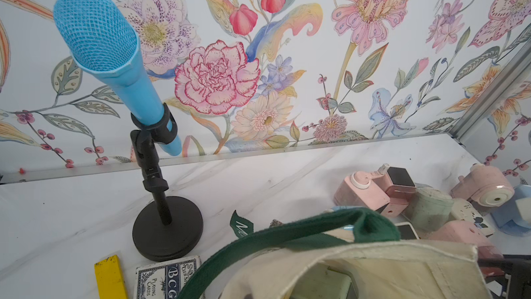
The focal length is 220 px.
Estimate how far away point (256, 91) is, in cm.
44.0
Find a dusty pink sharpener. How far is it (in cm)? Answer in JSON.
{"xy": [456, 231], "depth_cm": 35.4}
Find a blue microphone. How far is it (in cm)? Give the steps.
Pixel: (100, 37)
Edge pixels: (89, 73), (138, 36)
Apparent size = √((138 − 89)² + (73 − 36)²) = 61 px
Real size ≈ 4.5 cm
Distance from the camera = focal length × real size ÷ apparent size = 220 × 4.5 ÷ 61 = 16.2 cm
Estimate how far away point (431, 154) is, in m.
0.597
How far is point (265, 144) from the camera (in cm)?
54.5
